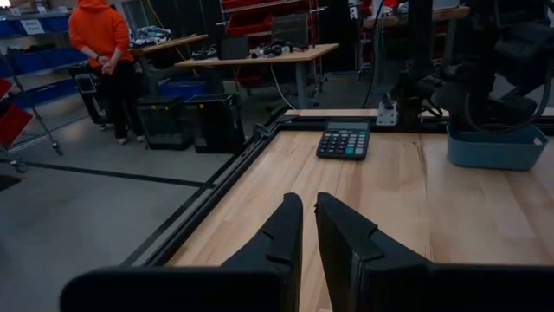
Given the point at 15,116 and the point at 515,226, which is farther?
the point at 15,116

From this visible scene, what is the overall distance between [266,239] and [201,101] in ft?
8.656

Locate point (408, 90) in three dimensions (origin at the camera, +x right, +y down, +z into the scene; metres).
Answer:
(0.316, -0.166, 0.682)

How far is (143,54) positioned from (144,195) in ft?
5.740

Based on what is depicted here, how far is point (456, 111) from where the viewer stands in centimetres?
47.8

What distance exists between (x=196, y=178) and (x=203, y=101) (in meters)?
0.697

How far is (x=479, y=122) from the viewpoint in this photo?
485mm

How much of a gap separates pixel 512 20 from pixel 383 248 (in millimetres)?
495

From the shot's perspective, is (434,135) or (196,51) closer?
(434,135)

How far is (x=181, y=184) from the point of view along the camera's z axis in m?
2.347

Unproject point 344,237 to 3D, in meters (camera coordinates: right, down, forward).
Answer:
(0.016, 0.020, 0.070)

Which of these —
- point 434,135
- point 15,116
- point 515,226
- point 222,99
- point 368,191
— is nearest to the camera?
point 515,226

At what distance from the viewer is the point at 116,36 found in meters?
2.655

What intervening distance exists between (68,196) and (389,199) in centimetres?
279.3

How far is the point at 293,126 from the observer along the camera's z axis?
85.3 cm

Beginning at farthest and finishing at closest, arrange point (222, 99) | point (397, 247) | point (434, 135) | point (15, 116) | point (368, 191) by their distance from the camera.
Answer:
point (15, 116), point (222, 99), point (434, 135), point (368, 191), point (397, 247)

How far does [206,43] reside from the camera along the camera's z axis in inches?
147.33

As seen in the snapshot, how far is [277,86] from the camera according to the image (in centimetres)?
323.4

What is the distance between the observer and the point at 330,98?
132.20 inches

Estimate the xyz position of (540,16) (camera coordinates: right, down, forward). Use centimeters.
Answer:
(36.3, -19.6, 38.7)

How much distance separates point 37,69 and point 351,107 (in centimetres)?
430.4

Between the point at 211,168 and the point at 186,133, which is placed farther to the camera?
the point at 186,133

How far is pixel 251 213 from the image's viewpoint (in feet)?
1.744
